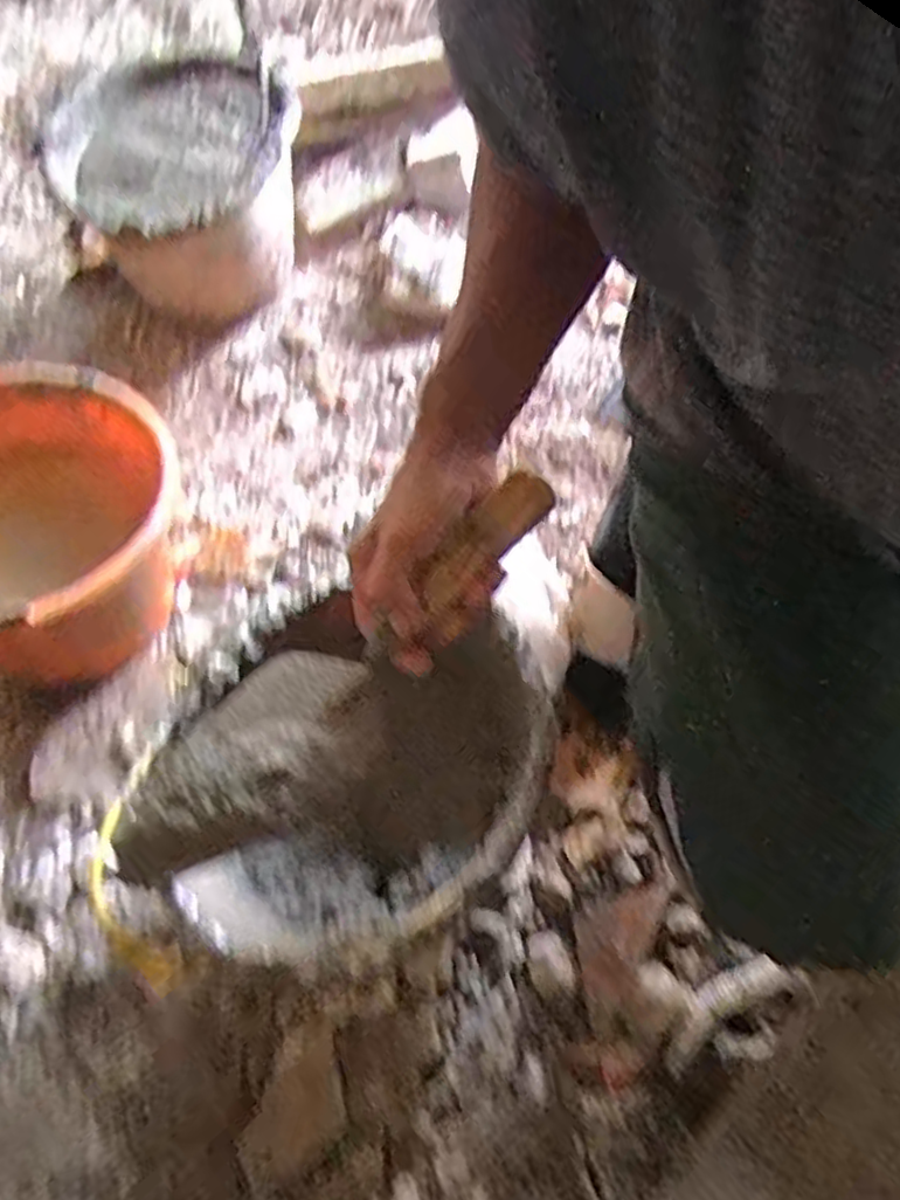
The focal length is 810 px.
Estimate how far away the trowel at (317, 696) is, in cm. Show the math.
Endpoints: (122, 805), (546, 518)
Real size ~ 28.4 cm
Apparent size = sqrt((546 - 122)**2 + (805 - 518)**2) = 512 px
Depth = focal length * real size / apparent size = 810 * 28.4 / 512 = 44.9 cm
